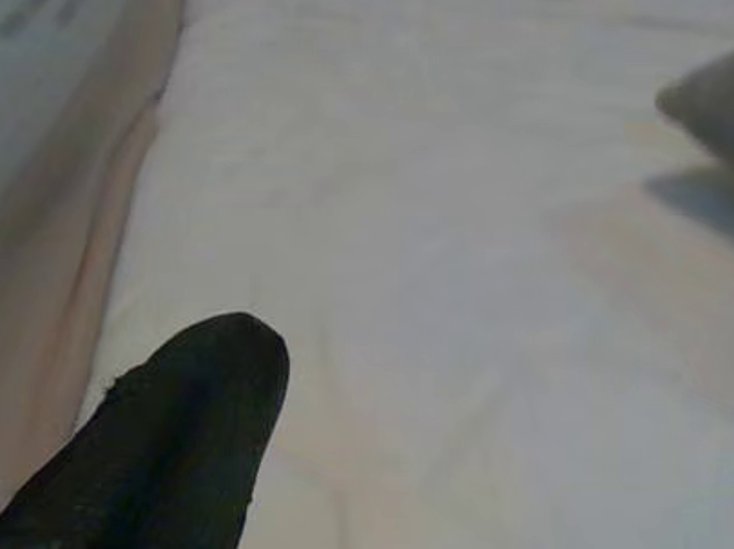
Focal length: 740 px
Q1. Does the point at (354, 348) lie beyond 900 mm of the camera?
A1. no

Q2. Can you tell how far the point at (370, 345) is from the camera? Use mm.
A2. 394

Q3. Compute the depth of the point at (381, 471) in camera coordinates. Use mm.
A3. 330

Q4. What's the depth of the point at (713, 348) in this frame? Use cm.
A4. 34.0

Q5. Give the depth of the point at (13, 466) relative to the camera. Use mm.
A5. 371

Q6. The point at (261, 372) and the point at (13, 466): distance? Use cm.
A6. 32.3

